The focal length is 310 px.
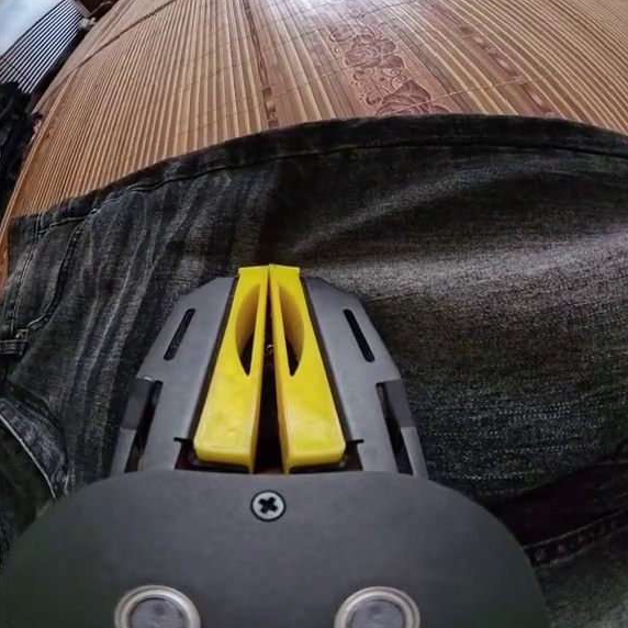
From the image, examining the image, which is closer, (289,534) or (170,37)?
(289,534)

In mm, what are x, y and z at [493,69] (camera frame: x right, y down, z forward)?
(149, -177, 171)

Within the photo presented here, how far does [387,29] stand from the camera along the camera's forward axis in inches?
8.49

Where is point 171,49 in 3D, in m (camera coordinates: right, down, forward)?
(-0.205, -0.400, 0.325)

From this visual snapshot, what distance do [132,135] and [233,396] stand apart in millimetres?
361

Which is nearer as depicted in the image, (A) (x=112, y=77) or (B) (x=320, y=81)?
(B) (x=320, y=81)

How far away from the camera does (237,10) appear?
31.1 cm

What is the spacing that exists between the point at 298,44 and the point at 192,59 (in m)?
0.16

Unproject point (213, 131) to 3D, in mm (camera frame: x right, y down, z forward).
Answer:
(-87, -164, 237)

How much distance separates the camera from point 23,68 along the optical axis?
0.64 m

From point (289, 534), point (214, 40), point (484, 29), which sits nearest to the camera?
point (289, 534)

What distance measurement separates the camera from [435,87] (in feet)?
0.59

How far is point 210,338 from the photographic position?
0.09 metres

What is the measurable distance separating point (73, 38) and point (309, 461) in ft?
6.73

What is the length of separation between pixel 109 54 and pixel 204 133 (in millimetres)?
571

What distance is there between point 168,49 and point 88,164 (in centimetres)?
23.3

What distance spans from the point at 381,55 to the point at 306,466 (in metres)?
0.30

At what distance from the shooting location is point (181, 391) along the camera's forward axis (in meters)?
0.07

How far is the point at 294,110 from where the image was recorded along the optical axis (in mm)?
213

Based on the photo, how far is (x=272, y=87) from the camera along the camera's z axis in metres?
0.23

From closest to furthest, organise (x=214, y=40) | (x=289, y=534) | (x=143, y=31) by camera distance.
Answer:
(x=289, y=534) → (x=214, y=40) → (x=143, y=31)

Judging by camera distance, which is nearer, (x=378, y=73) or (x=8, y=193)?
(x=378, y=73)

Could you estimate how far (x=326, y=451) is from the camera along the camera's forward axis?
6.8 centimetres
